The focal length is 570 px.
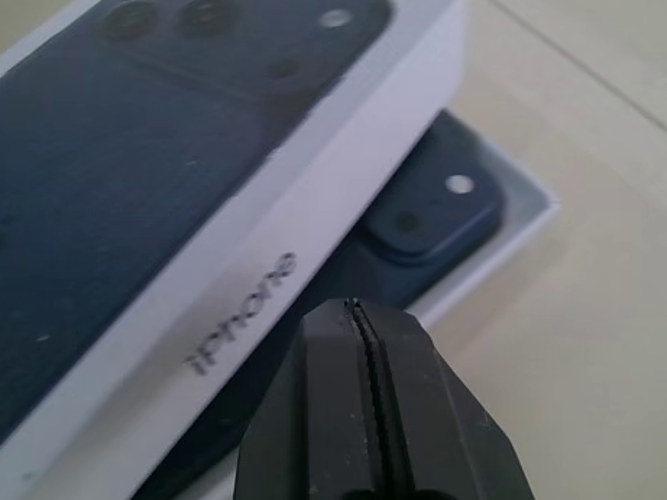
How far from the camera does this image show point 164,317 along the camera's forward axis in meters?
0.096

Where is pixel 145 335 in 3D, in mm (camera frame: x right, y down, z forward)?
(-32, 15, 95)

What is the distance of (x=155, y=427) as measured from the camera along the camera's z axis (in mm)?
107

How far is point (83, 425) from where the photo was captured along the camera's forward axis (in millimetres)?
91

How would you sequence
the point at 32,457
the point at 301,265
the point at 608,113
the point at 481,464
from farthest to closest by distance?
the point at 608,113, the point at 301,265, the point at 32,457, the point at 481,464

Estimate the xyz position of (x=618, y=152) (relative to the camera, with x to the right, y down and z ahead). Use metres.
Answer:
(0.097, -0.033, 0.201)

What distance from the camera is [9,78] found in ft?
0.474

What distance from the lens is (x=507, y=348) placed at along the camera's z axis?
0.153 m

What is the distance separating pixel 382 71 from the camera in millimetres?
127

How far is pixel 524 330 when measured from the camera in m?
0.156

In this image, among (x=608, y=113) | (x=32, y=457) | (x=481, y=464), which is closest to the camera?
(x=481, y=464)

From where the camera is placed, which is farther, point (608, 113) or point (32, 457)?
point (608, 113)

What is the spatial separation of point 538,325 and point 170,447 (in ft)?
0.332

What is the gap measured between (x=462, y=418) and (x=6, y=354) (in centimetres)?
7.7

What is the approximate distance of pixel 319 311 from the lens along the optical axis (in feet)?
0.292

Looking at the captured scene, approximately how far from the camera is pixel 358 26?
0.451 ft

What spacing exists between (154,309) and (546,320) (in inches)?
4.30

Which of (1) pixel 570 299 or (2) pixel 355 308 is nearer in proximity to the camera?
(2) pixel 355 308

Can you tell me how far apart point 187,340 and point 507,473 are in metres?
0.060

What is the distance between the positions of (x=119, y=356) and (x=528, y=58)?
19.5cm

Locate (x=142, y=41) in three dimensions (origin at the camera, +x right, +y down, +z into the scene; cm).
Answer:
(-4.9, -5.4, 14.6)

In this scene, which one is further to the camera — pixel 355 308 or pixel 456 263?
pixel 456 263

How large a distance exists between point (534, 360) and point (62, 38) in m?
0.153
